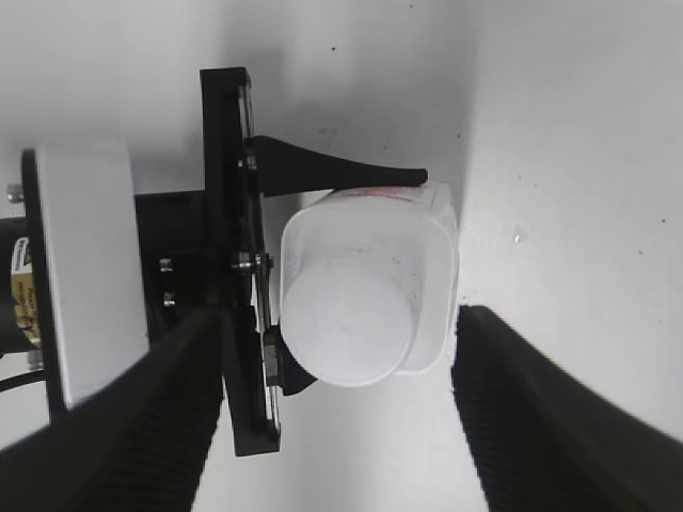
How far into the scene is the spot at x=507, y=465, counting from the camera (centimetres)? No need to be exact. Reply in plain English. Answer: The depth of the spot at x=507, y=465 is 9 centimetres.
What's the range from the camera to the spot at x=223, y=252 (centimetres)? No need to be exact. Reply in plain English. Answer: Relative to the camera, the spot at x=223, y=252 sits at a depth of 19 centimetres.
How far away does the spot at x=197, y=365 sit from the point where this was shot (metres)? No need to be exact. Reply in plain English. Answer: The distance between the lens and the spot at x=197, y=365 is 0.10 metres.
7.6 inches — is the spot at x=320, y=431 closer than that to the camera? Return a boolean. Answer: False
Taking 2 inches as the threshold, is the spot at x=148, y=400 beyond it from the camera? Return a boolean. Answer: True
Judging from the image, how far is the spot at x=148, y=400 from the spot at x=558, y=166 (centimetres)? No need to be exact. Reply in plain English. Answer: In the real scene, the spot at x=148, y=400 and the spot at x=558, y=166 are separated by 21 centimetres, point to point.
